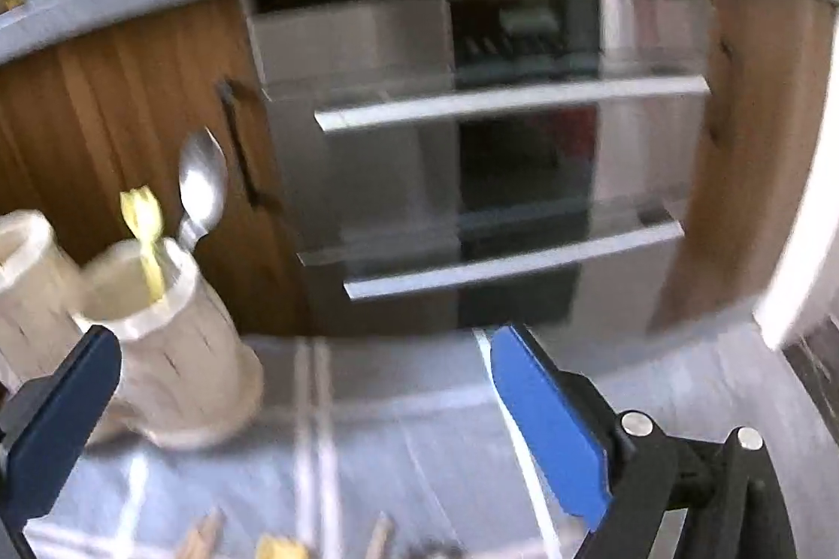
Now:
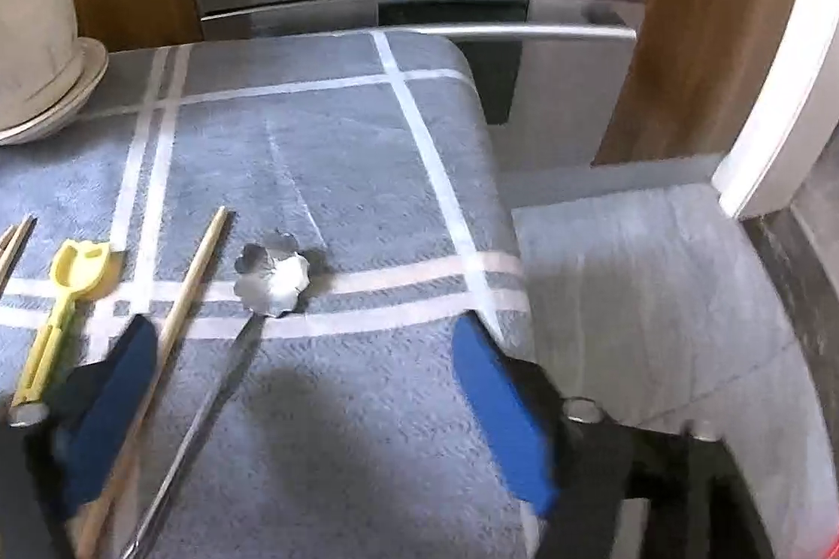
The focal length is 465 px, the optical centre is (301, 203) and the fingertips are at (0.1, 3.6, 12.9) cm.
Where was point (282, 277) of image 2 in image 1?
out of view
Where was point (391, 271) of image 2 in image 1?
[500, 551]
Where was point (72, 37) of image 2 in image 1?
[238, 366]
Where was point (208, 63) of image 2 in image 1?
[348, 373]
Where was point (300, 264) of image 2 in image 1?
out of view
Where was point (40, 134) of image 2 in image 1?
[217, 441]
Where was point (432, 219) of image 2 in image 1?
[527, 514]
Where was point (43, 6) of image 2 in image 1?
[224, 355]
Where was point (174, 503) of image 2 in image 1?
out of view
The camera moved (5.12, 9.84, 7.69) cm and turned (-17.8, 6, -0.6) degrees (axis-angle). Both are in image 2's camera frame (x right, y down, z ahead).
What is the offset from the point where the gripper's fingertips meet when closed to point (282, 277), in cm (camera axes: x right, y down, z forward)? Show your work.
Same point in image 1: out of view, so can't triangulate
Depth ~ 15.2 cm
Right of the camera = (x - centre x) * depth / focal length = (282 - 301) * 15.2 / 465 = -0.6 cm
Down from the camera = (y - centre y) * depth / focal length = (277 - 203) * 15.2 / 465 = 2.4 cm
From the fingertips = (right, down, depth) - fingertips = (-0.6, 2.4, 15.2) - (0.1, 3.6, 12.9) = (-0.7, -1.2, 2.3) cm
If I closed now, would that point be between the fingertips? no
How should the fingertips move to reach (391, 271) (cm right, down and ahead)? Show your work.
Same point in image 1: (500, 551)
Lens distortion: too large to triangulate
Depth ~ 15.5 cm
Right of the camera = (x - centre x) * depth / focal length = (391 - 301) * 15.5 / 465 = 3.0 cm
Down from the camera = (y - centre y) * depth / focal length = (271 - 203) * 15.5 / 465 = 2.3 cm
From the fingertips = (right, down, depth) - fingertips = (3.0, 2.3, 15.5) - (0.1, 3.6, 12.9) = (2.9, -1.3, 2.6) cm
If I closed now, would that point be between the fingertips? no
